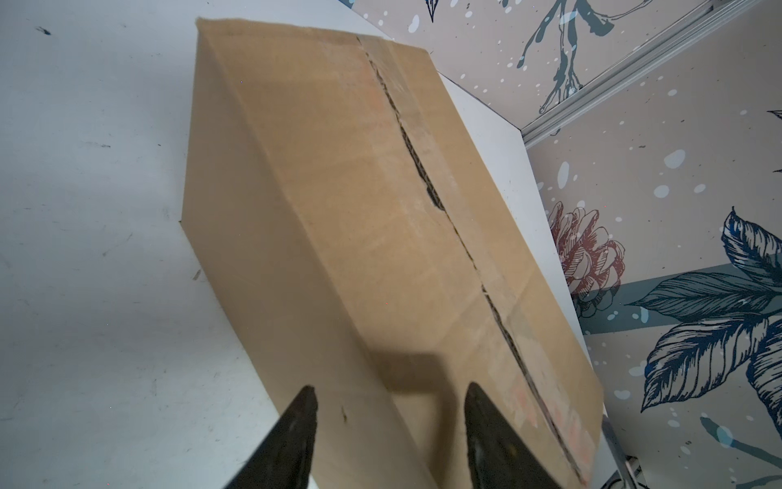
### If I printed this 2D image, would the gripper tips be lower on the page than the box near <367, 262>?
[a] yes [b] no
a

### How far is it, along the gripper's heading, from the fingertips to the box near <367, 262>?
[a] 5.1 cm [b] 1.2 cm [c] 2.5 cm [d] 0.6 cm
c

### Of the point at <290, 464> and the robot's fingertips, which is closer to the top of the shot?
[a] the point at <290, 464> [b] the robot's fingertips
b

